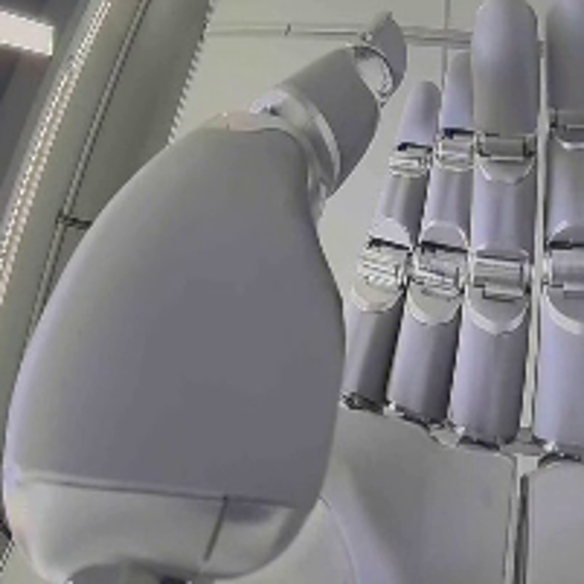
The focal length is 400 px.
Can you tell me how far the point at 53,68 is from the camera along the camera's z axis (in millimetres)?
1390

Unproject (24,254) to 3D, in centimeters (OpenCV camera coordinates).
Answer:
(-131.2, -8.9, 170.0)

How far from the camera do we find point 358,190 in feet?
3.161

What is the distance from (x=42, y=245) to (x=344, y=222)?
1.627m

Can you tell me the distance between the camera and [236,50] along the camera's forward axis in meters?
1.339

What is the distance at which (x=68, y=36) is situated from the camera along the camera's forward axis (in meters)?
1.405

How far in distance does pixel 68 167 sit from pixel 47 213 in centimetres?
22.4

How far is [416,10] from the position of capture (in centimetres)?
109.0

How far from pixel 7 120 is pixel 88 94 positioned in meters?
0.490

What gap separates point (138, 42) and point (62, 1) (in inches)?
18.92

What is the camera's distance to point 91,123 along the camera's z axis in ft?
6.209

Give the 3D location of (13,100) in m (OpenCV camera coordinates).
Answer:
(-1.296, -0.631, 1.455)

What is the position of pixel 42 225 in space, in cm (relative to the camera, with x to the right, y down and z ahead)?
(-126.4, -21.5, 176.7)

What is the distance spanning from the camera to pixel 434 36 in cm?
106.2

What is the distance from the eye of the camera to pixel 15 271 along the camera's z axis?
1.665 metres

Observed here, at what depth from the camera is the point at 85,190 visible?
1893mm

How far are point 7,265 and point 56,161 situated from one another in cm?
52.1
